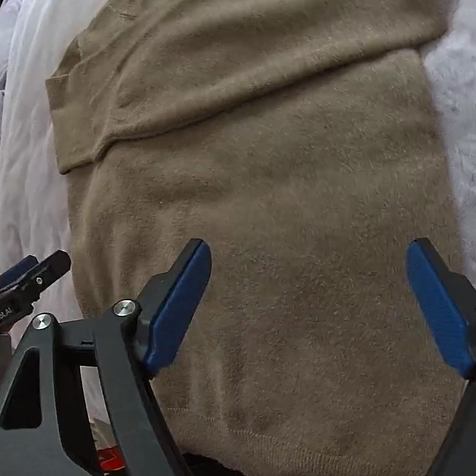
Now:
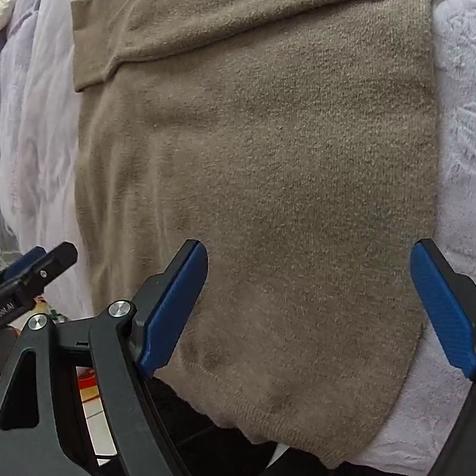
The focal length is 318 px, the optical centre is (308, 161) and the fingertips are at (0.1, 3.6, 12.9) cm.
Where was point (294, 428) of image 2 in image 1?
[367, 463]
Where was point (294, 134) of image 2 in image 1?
[317, 191]
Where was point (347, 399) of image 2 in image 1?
[414, 419]
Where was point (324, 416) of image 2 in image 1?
[394, 442]
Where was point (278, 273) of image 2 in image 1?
[321, 322]
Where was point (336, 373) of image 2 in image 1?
[397, 399]
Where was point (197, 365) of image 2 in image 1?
[246, 431]
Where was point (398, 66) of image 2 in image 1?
[404, 116]
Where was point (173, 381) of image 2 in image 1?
[220, 453]
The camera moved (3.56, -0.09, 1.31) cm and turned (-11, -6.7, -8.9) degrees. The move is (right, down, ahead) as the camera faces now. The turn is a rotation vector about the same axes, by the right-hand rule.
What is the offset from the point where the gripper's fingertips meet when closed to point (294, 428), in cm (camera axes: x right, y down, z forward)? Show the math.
Same point in image 1: (367, 463)
Lens distortion: too large to triangulate
Depth by eye ≈ 16.1 cm
Right of the camera ≈ -0.9 cm
Down from the camera ≈ 18.5 cm
From the fingertips = (right, down, depth) - fingertips = (-0.9, 18.5, 16.1) - (0.1, 3.6, 12.9) = (-1.0, 14.9, 3.2) cm
If I closed now, would that point be between the fingertips? no
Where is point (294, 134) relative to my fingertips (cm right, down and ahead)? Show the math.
Same point in image 1: (317, 191)
Lens distortion: small
With the camera's turn undone = (317, 191) rotated by (11, 6.7, 8.9) degrees = (354, 134)
Parallax in x = 354 - 294 = 60 px
Pixels from centre = 354 - 308 = 46 px
Depth = (focal length * move right - pixels from centre * move ahead) / parallax = (318 * 3.56 - 46 * 1.31) / 60 = (1132.08 - 60.26) / 60 = 1071.82 / 60 = 17.9 cm
Right of the camera = (x - centre x) * depth / focal length = (294 - 308) * 17.9 / 318 = -0.8 cm
Down from the camera = (y - centre y) * depth / focal length = (134 - 161) * 17.9 / 318 = -1.5 cm
From the fingertips = (right, down, depth) - fingertips = (-0.8, -1.5, 17.9) - (0.1, 3.6, 12.9) = (-0.9, -5.1, 5.0) cm
If I closed now, would that point be between the fingertips? no
